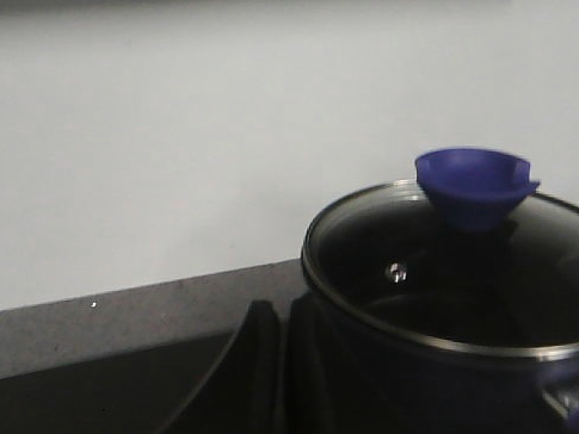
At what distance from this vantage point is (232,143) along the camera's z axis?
512mm

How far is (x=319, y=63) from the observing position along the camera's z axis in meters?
0.507

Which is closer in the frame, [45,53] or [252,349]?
[252,349]

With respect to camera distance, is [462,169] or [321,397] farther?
[462,169]

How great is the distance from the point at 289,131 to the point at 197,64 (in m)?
0.101

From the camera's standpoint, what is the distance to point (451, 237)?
1.004 ft

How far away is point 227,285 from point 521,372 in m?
0.352

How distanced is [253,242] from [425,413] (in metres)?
0.321

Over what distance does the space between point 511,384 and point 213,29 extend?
0.352 metres

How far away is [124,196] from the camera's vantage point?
0.506 metres

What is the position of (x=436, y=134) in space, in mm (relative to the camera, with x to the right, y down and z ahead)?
(142, -80, 568)

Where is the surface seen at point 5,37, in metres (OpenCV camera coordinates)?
(-0.209, -0.132, 0.428)

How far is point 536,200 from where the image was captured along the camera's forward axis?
343 mm

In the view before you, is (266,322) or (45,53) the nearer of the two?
(266,322)

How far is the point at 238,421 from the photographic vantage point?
74mm

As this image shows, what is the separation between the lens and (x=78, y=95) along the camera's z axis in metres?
0.459

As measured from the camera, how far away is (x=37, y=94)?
0.450 metres

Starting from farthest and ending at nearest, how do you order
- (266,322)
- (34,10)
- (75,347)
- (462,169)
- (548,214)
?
(75,347), (34,10), (548,214), (462,169), (266,322)

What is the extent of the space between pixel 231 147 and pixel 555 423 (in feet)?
1.127

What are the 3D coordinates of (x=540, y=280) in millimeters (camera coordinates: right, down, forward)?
(115, 29, 276)

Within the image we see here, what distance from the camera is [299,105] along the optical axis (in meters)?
0.515

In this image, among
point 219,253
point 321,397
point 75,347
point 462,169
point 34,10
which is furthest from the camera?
point 219,253

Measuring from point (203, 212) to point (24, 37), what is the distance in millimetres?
204
